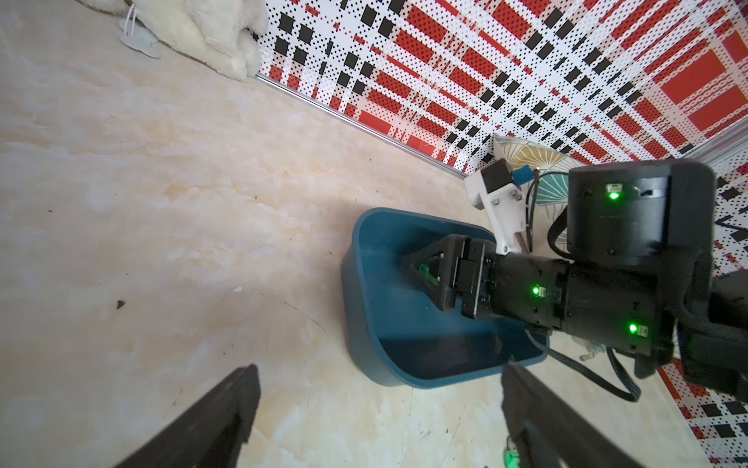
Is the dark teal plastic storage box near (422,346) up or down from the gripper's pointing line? Go down.
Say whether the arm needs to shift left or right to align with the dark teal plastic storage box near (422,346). From what I can see, right.
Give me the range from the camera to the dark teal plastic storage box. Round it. 29 cm or so.
